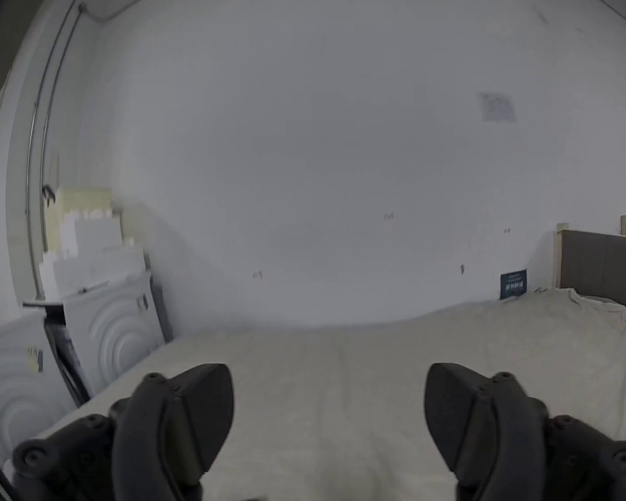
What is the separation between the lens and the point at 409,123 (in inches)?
40.52

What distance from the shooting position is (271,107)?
43.29 inches

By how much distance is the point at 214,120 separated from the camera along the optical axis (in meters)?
1.148

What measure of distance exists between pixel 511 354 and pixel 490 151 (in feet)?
3.080

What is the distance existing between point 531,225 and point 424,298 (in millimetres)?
711

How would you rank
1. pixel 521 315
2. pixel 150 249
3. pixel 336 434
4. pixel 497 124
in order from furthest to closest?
pixel 150 249 > pixel 497 124 > pixel 521 315 > pixel 336 434

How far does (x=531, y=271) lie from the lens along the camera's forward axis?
1.021 metres

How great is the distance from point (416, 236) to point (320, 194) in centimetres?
47.1

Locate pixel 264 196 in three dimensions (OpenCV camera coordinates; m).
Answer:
(-0.226, -0.250, 1.166)

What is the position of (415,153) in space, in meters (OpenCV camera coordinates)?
(0.460, -0.441, 1.047)

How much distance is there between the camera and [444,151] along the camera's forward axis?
102.5 cm

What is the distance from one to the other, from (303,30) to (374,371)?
1.570m

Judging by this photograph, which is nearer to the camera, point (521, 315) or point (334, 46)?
point (521, 315)

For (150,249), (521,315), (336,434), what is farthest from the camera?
(150,249)

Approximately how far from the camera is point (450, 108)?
0.987m

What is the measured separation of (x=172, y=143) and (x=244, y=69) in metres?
0.550

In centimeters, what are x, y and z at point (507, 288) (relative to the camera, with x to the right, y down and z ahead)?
(99.6, 19.9, 105.3)

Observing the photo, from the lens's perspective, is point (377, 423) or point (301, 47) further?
point (301, 47)

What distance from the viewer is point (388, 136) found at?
105.2cm

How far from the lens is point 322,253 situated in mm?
1163

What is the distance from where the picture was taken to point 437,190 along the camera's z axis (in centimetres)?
105.6

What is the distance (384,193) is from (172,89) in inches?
52.13

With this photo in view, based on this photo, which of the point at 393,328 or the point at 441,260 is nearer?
the point at 393,328
